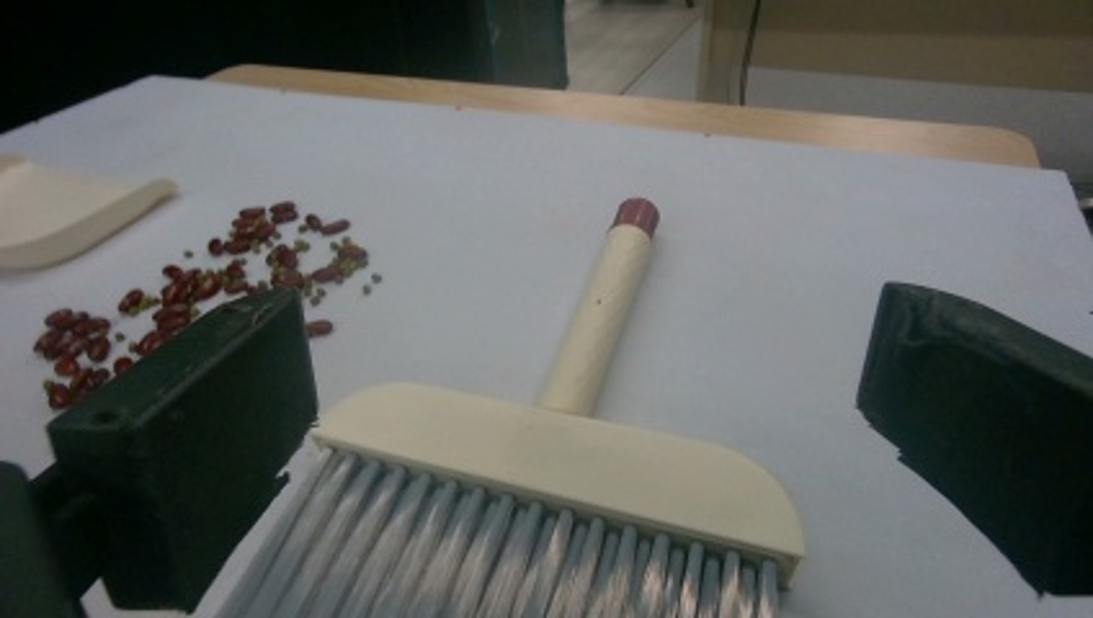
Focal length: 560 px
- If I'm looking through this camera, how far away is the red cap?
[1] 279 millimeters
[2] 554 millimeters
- 1
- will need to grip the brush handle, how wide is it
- 20 millimeters
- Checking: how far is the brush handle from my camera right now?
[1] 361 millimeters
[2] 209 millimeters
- 2
